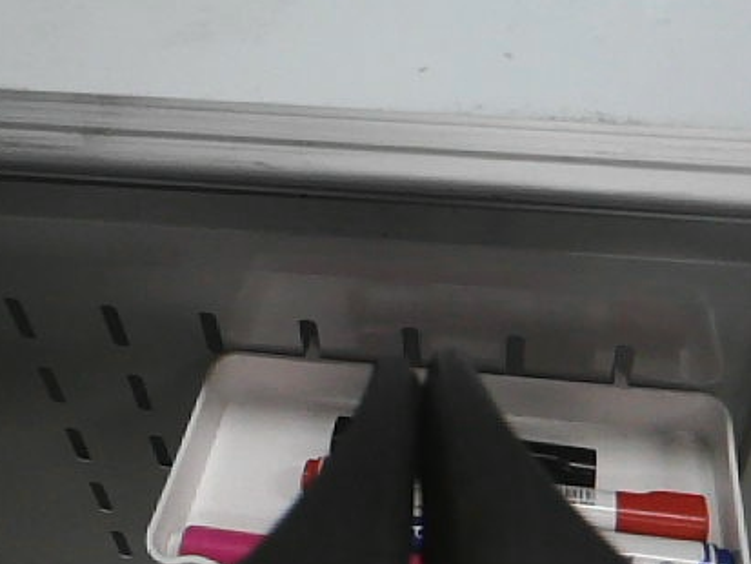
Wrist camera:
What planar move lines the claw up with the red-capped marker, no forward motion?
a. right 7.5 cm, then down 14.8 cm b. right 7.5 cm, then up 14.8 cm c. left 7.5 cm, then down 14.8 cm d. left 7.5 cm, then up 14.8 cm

a

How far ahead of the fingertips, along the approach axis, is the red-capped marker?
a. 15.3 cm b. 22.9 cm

a

